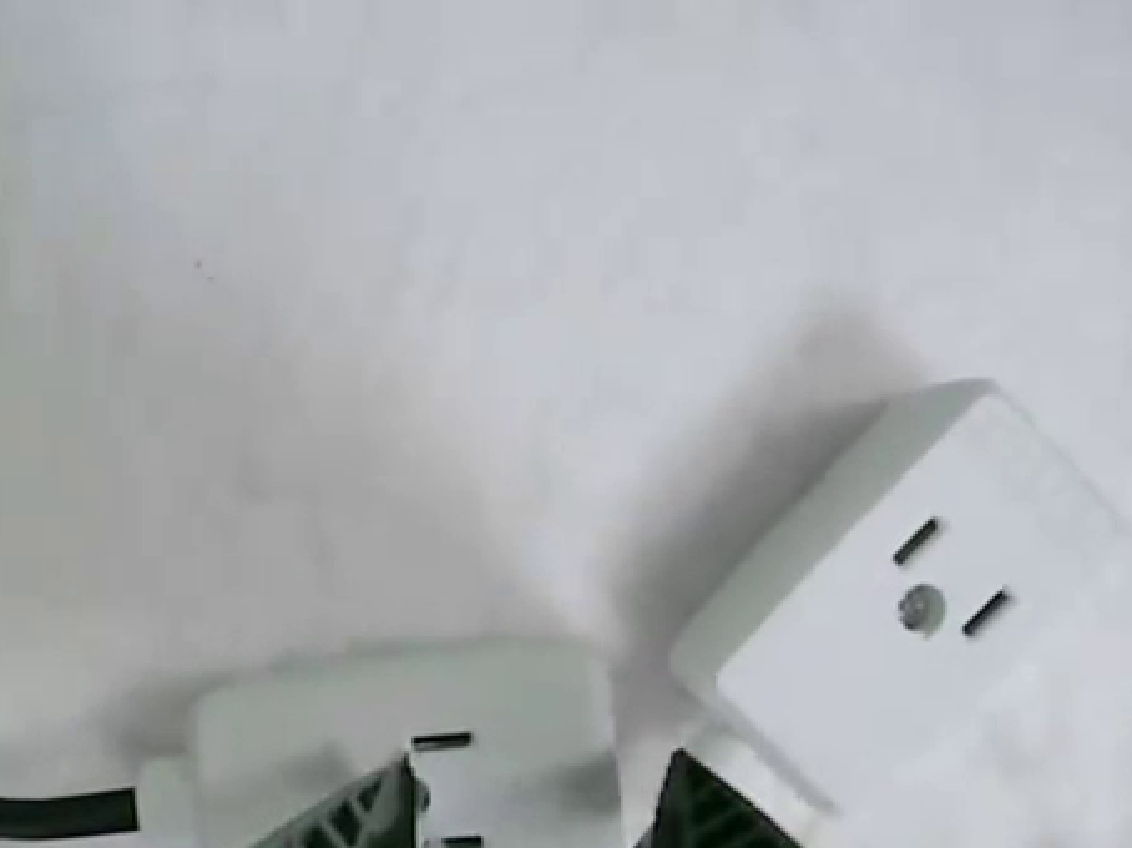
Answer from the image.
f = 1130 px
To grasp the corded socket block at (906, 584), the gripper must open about 2.9 cm.
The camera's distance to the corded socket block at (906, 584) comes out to 12.4 cm.
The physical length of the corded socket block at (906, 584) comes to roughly 4.6 cm.
